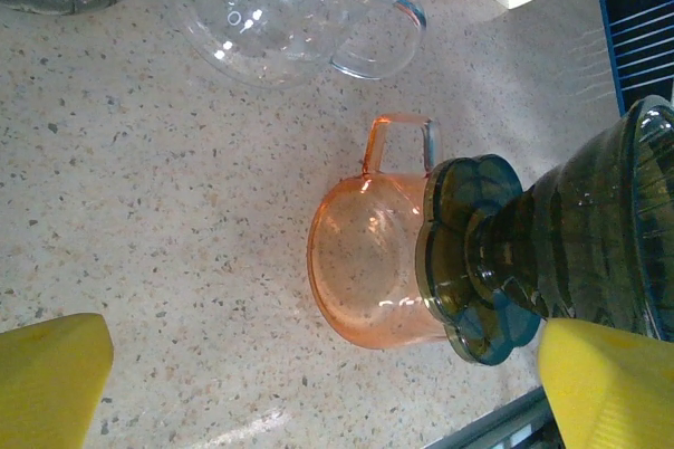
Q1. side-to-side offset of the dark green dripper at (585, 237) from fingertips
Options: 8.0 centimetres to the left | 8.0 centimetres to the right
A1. 8.0 centimetres to the right

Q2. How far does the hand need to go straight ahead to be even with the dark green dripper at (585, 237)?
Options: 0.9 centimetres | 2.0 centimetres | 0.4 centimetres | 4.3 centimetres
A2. 4.3 centimetres

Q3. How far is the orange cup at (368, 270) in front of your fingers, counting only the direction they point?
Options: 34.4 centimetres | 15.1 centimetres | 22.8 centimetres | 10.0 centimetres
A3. 15.1 centimetres

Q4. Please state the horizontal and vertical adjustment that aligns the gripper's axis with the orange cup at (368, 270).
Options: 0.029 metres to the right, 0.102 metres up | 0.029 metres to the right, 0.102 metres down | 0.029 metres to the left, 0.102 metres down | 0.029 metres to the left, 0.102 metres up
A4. 0.029 metres to the right, 0.102 metres down

